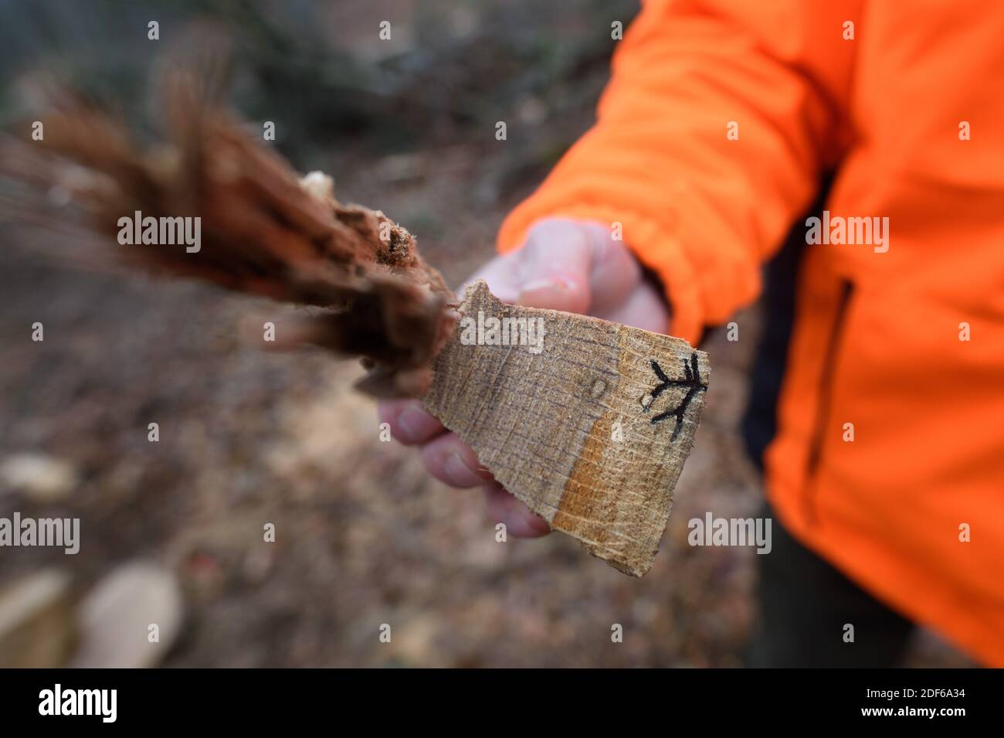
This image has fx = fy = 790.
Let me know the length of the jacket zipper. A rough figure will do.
Roughly 15 centimeters at its longest.
